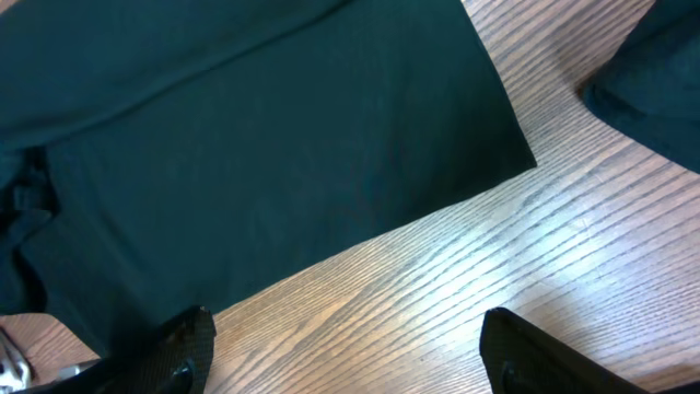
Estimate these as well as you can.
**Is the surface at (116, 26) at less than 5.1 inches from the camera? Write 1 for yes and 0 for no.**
0

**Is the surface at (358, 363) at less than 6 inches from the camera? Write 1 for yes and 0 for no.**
0

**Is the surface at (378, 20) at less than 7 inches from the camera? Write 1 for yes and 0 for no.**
0

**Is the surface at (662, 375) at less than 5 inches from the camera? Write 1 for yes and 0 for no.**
0

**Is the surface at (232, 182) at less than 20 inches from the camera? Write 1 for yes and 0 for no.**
1

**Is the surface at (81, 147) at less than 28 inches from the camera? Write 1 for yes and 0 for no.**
1

